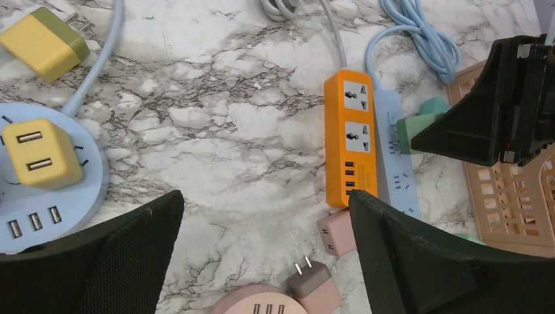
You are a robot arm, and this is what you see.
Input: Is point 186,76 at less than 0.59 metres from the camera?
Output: Yes
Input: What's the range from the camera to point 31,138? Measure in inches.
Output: 6.8 inches
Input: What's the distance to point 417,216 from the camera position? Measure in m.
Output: 0.342 metres
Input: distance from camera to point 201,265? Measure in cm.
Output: 26.7 centimetres
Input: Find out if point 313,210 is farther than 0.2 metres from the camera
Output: Yes
